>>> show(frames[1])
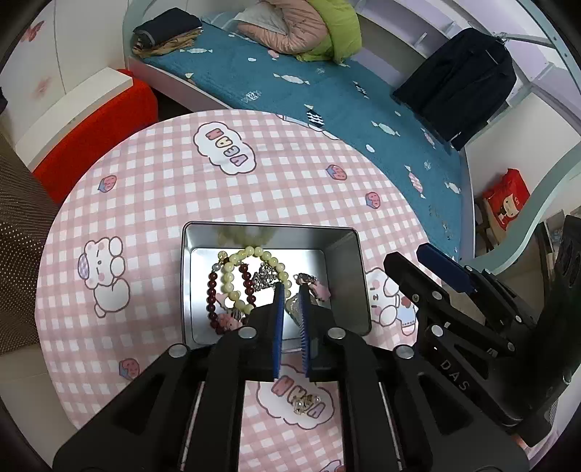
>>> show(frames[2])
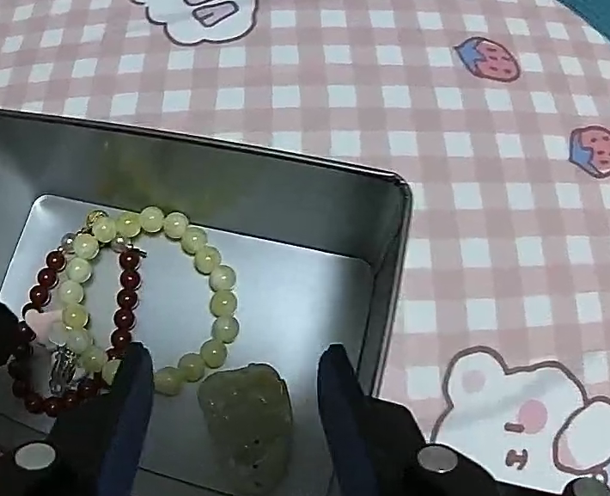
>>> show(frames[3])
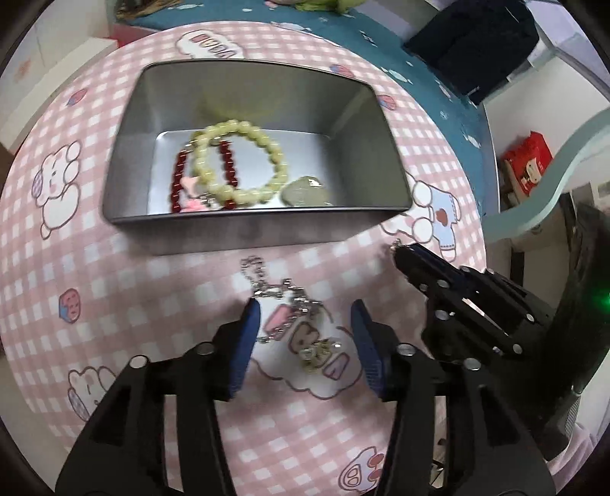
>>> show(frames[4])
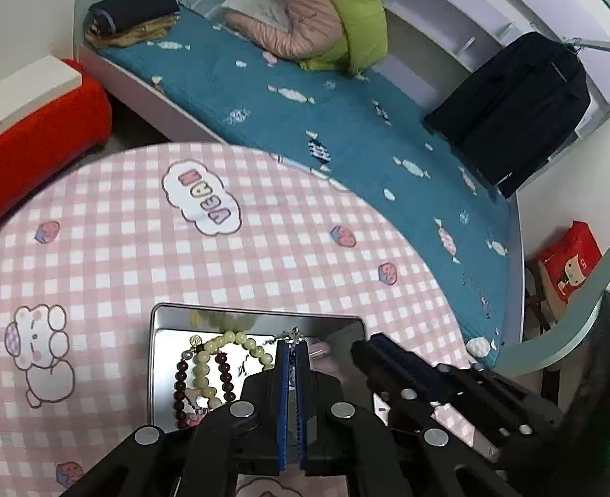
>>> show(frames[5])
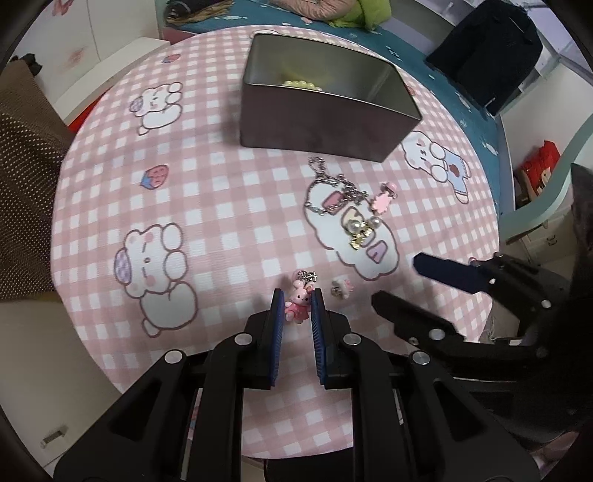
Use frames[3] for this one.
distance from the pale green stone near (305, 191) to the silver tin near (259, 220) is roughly 3.0 in
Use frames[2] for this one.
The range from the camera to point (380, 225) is 6.3 in.
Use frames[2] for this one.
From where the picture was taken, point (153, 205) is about 7.5 in away.
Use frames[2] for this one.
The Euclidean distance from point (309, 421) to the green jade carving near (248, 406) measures 0.9 in.
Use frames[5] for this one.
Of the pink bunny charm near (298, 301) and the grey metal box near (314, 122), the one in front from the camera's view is the pink bunny charm.
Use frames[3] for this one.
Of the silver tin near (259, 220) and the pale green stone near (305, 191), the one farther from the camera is the pale green stone.
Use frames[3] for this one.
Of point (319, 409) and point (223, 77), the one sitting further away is point (319, 409).
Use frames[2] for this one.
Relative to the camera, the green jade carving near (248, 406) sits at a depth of 6.8 in.
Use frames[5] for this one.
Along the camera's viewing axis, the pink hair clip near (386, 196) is 7.5 in out.
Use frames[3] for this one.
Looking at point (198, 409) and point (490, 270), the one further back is point (490, 270).
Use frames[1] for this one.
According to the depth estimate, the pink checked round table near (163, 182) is 8.5 in from the camera.
